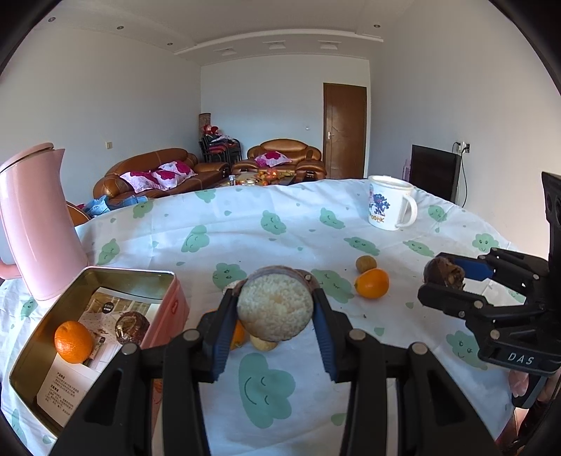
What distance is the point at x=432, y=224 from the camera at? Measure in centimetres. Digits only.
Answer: 37.4
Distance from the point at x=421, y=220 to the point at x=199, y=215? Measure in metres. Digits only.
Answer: 0.469
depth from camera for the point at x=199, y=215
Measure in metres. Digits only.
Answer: 0.380
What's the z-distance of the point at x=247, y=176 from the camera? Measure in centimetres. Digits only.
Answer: 226.2
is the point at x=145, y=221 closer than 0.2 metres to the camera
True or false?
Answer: false
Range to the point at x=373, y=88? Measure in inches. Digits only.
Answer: 119.7
